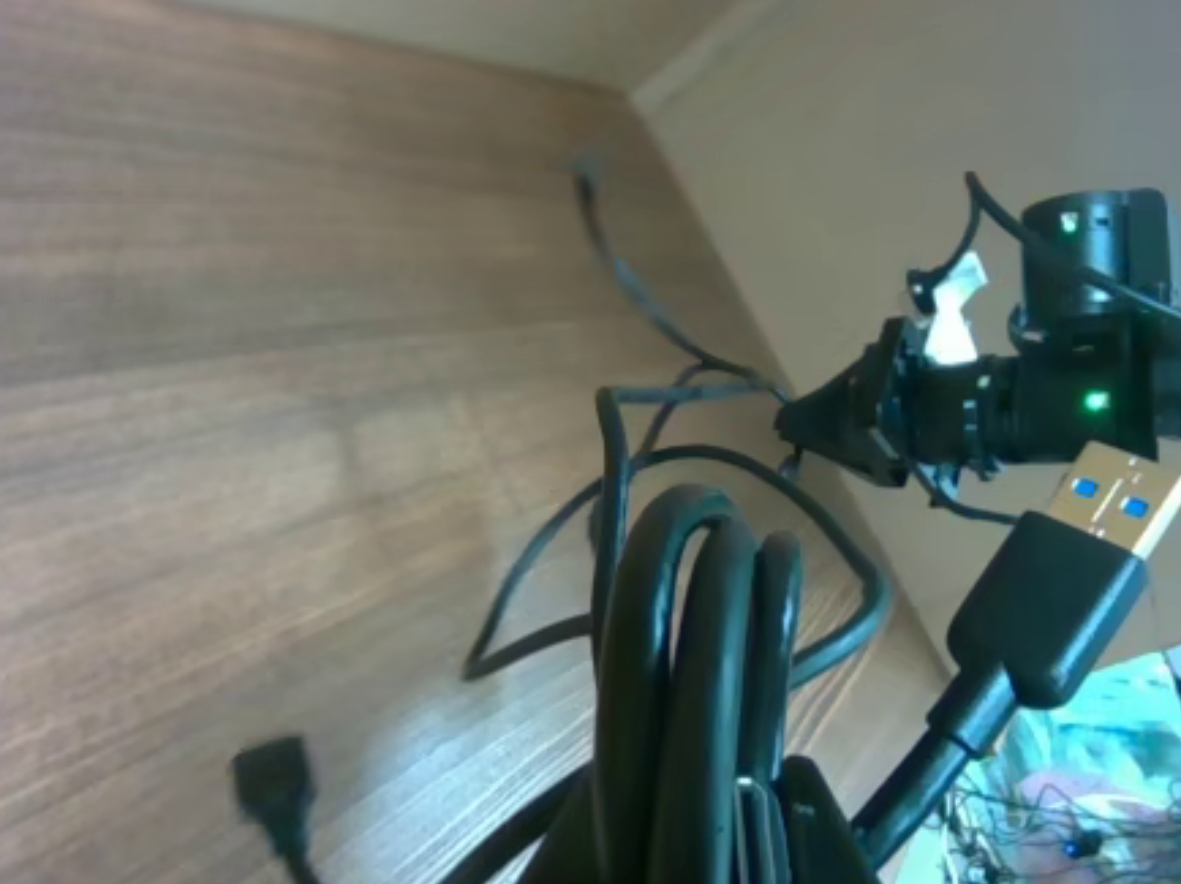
Question: How long is the plug at x=270, y=768 at its longest point? (in metres) Reply in plain English.
Answer: 0.050 m or so.

Question: How much distance separates the camera from the plug at x=270, y=768? (in metres) Reply in plain English.
Answer: 0.391 m.

